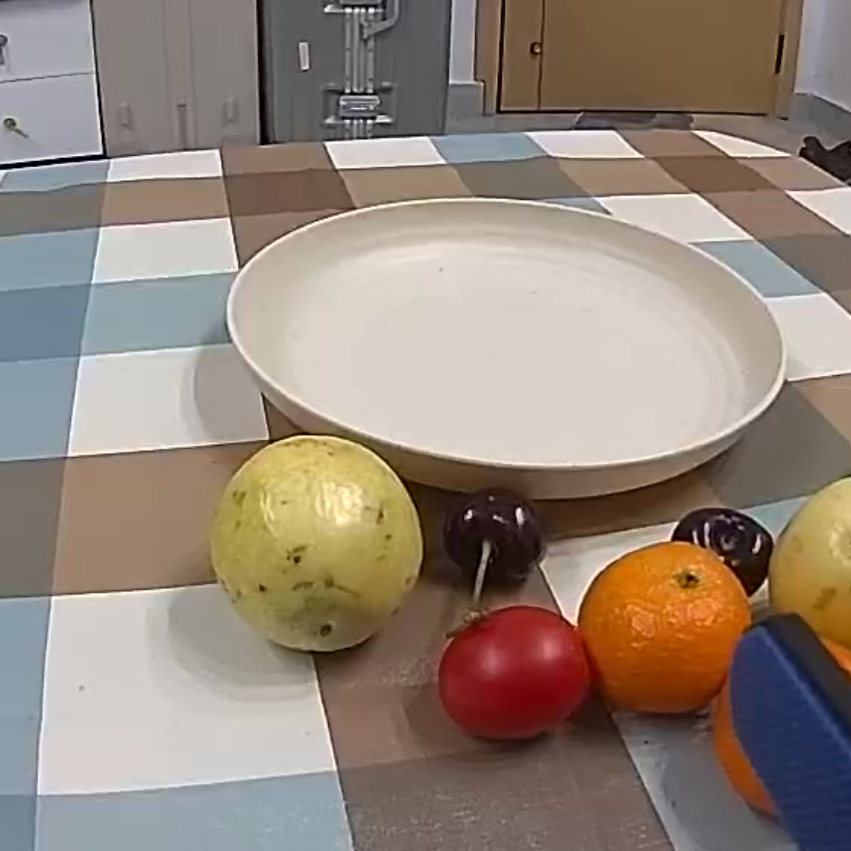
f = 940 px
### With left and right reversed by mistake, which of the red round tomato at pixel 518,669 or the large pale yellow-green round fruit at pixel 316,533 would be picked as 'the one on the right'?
The large pale yellow-green round fruit.

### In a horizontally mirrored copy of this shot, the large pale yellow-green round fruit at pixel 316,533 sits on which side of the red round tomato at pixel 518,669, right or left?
Right.

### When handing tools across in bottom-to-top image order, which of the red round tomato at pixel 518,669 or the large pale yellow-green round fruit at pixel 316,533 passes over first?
The red round tomato.

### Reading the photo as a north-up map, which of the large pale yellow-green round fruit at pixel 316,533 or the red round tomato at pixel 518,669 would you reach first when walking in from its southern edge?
The red round tomato.

